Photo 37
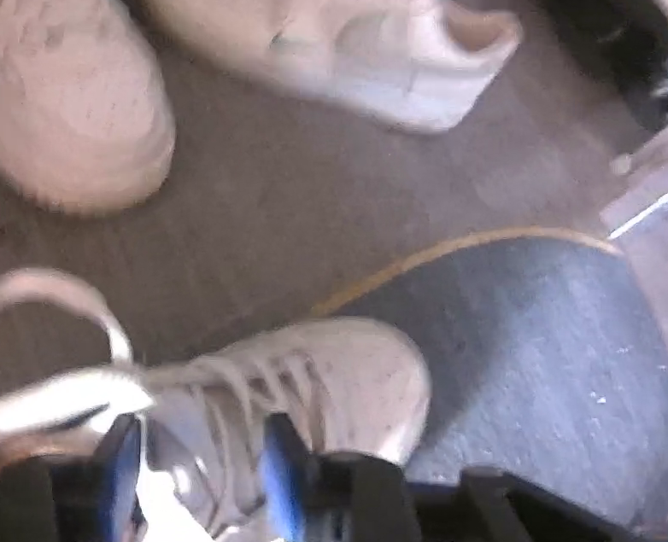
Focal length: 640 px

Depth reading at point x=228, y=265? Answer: The depth of point x=228, y=265 is 337mm.
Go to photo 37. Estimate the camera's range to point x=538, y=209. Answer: The camera's distance to point x=538, y=209 comes out to 544mm.
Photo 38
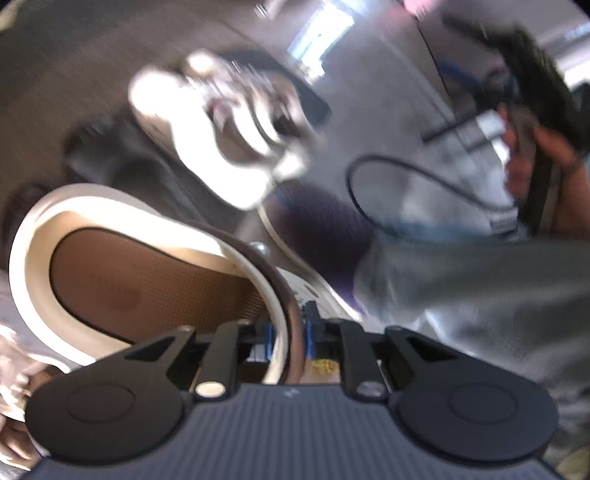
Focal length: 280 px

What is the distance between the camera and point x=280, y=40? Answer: In camera coordinates, point x=280, y=40 has a depth of 464mm.
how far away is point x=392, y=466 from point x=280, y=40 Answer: The distance from point x=280, y=40 to point x=392, y=466 is 640mm.
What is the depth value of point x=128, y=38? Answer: The camera sees point x=128, y=38 at a depth of 309mm.
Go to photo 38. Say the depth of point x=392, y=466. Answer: The distance from the camera to point x=392, y=466 is 36mm.
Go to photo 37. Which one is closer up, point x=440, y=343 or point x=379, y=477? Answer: In the comparison between point x=440, y=343 and point x=379, y=477, the closer to the camera is point x=379, y=477.
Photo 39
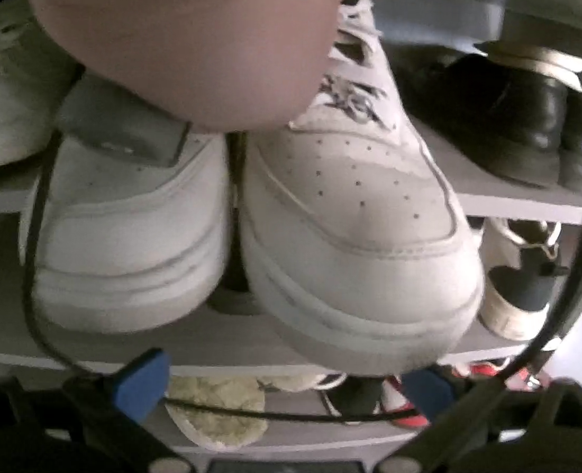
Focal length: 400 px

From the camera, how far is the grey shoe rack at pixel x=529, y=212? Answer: The z-distance from the camera to the grey shoe rack at pixel x=529, y=212 is 260mm.
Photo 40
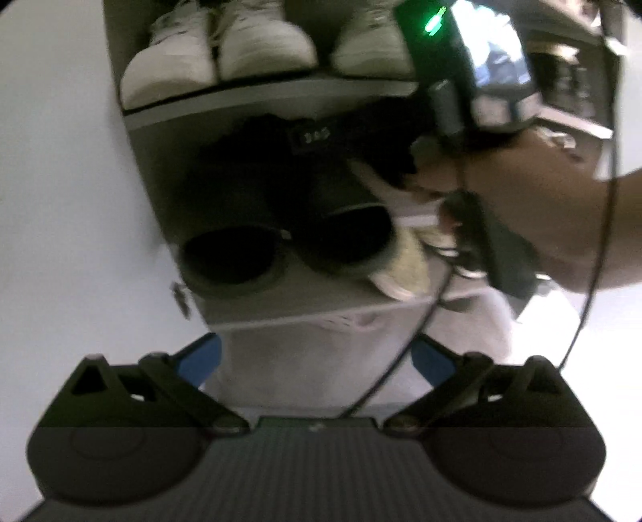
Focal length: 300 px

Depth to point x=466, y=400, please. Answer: The camera sees point x=466, y=400 at a depth of 74mm.
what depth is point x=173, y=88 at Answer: The depth of point x=173, y=88 is 229mm.
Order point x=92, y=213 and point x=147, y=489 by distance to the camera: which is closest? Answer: Of point x=92, y=213 and point x=147, y=489, the shallower in depth is point x=147, y=489.
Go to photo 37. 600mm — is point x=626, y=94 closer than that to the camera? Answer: No.
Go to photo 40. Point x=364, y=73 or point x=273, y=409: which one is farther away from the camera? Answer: Between point x=364, y=73 and point x=273, y=409, the greater distance from the camera belongs to point x=273, y=409.
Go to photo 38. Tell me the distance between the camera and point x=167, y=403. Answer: The estimated depth of point x=167, y=403 from the camera is 52mm.
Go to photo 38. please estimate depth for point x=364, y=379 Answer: Point x=364, y=379 sits 64mm from the camera.
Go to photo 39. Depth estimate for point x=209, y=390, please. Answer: The camera's distance to point x=209, y=390 comes out to 417mm.
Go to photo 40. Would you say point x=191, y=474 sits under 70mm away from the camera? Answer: Yes.
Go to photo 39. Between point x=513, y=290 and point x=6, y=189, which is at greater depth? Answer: For point x=513, y=290 versus point x=6, y=189, the deeper object is point x=513, y=290.
